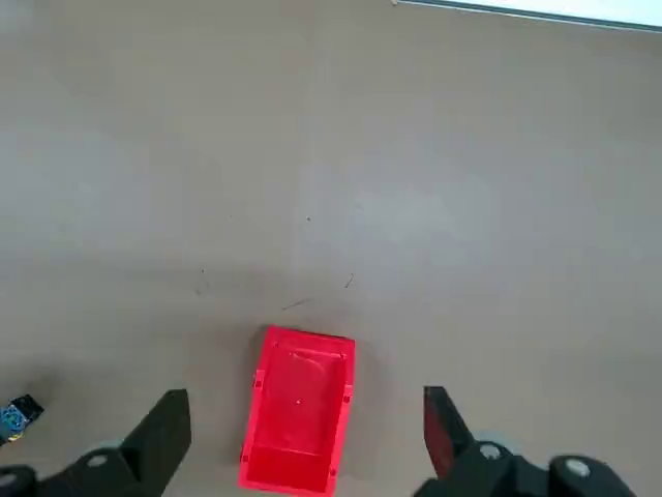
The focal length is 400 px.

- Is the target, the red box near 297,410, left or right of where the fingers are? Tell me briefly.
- Easy: left.
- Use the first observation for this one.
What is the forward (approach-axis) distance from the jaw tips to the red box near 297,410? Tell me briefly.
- About 35.1 cm along the axis.
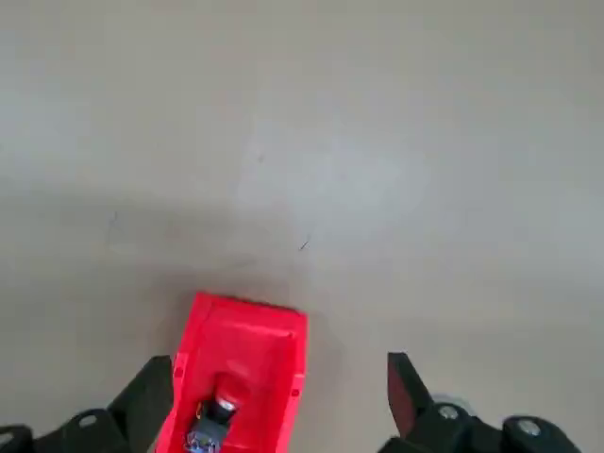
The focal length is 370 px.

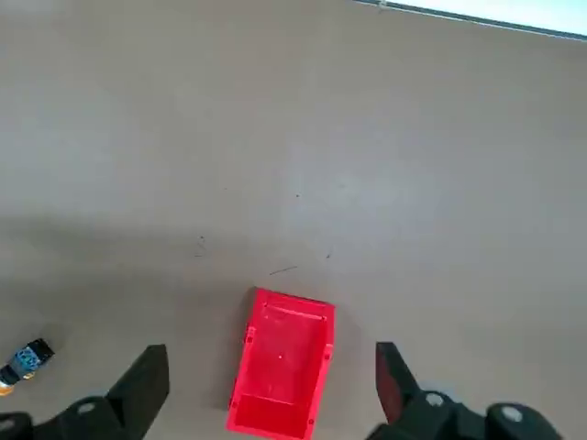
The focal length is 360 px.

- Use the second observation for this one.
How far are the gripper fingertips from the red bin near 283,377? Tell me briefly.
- About 21.9 cm from the red bin near 283,377.
